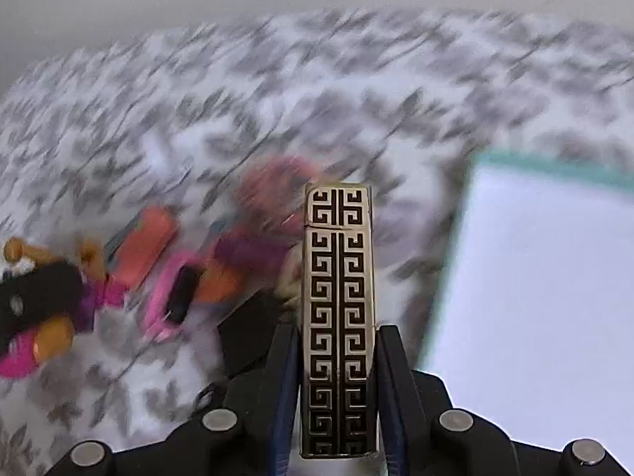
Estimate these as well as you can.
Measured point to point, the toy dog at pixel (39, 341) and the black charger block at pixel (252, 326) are 13.4 cm apart.
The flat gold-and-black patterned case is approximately 2.0 cm in width.
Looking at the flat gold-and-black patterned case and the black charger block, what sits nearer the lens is the flat gold-and-black patterned case.
